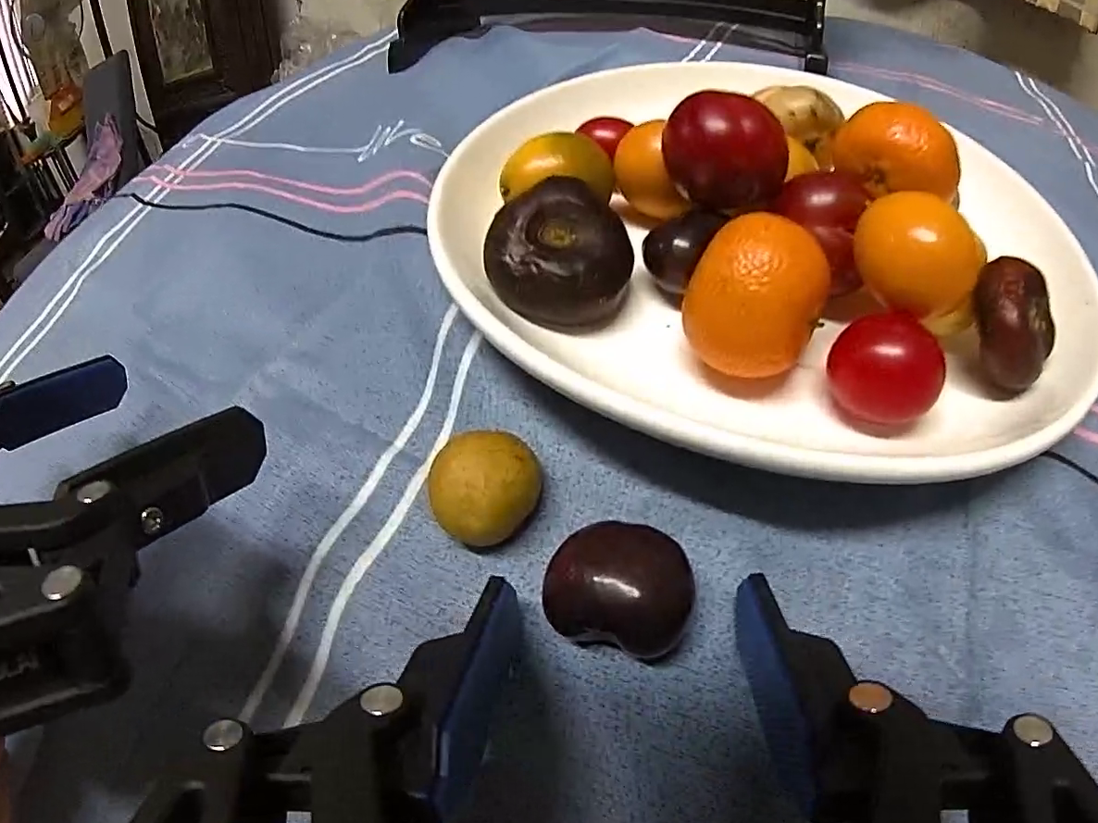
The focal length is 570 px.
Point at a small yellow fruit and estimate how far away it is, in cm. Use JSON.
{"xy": [484, 487], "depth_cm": 12.6}
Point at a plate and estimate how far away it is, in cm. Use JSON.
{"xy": [633, 370], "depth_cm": 16.3}
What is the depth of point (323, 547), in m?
0.135
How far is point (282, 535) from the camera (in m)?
0.137
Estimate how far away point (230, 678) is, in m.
0.113
